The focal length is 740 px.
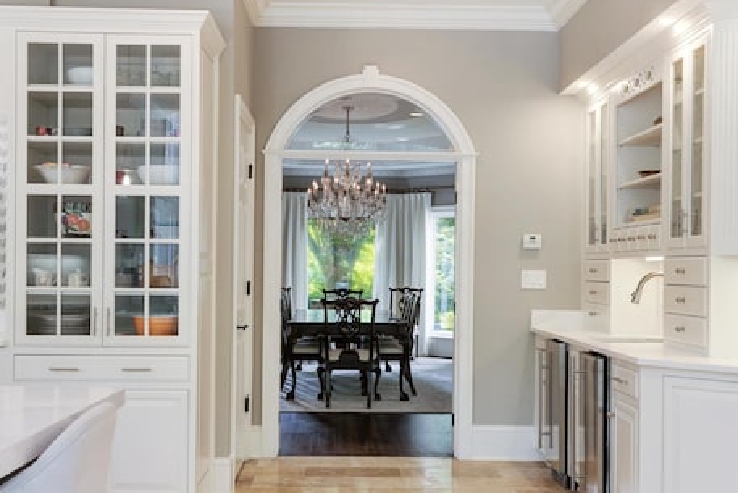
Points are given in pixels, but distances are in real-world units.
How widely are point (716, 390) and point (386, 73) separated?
2.79 meters

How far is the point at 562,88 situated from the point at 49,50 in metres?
2.98

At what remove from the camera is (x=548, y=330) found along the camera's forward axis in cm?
444

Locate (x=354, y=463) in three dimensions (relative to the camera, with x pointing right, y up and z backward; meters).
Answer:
(-0.09, -1.35, -4.55)

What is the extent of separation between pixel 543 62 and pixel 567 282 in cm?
142

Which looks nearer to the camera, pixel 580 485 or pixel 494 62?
pixel 580 485

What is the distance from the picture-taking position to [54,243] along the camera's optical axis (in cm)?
338

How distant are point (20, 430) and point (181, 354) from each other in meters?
1.85

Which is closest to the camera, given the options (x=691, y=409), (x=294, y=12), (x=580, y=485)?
(x=691, y=409)

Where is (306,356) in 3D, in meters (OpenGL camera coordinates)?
(-0.58, -1.01, -6.73)

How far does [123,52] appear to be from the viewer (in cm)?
341

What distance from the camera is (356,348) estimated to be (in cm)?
659

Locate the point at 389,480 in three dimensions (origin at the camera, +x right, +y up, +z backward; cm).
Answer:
(12, -134, -418)

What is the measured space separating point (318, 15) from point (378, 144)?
4.59 meters

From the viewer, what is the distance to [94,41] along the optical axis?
11.1 ft

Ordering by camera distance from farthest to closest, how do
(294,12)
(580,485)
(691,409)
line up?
(294,12) > (580,485) > (691,409)

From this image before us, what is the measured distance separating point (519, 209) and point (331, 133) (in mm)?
4281

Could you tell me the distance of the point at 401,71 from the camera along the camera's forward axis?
15.6ft

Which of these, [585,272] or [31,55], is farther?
[585,272]

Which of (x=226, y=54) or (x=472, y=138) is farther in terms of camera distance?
(x=472, y=138)

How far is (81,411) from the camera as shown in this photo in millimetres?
1784

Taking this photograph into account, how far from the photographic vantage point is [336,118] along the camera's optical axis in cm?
787

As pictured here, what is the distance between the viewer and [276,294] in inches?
184
